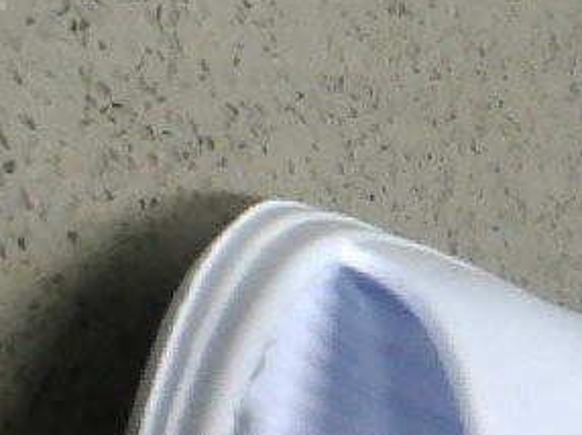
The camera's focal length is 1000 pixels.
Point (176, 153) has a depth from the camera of 166 mm.
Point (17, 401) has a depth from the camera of 132 mm.
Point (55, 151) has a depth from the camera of 145 mm.
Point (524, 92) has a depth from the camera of 274 mm.
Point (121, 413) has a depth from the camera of 146 mm.
